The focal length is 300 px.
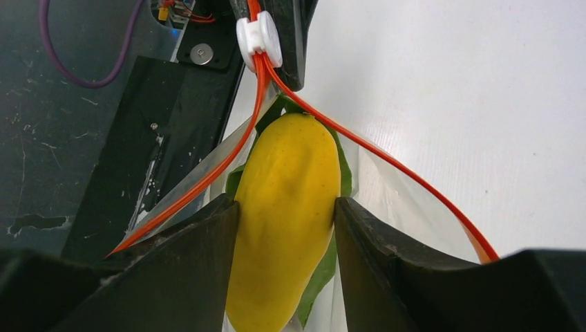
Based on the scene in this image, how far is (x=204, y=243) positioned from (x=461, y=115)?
342 mm

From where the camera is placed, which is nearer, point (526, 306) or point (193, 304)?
point (526, 306)

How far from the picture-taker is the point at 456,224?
0.313m

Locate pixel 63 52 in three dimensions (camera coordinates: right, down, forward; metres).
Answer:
(-0.304, -0.151, 0.395)

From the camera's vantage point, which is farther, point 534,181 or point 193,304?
point 534,181

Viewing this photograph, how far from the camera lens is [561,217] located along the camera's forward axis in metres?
0.306

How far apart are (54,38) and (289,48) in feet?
1.517

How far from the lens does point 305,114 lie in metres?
0.151

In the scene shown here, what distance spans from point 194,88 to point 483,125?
343 millimetres

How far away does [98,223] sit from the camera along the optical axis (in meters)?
0.339

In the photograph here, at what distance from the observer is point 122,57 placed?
38.5cm

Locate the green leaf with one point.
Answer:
(325,273)

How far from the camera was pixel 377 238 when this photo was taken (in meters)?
0.089

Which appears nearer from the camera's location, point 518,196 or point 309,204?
point 309,204

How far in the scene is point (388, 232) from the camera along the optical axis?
0.094 meters

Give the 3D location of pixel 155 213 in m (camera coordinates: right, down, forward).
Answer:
(-0.153, 0.055, 0.336)

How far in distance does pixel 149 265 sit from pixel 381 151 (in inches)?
12.02

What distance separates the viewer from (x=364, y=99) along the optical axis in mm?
352
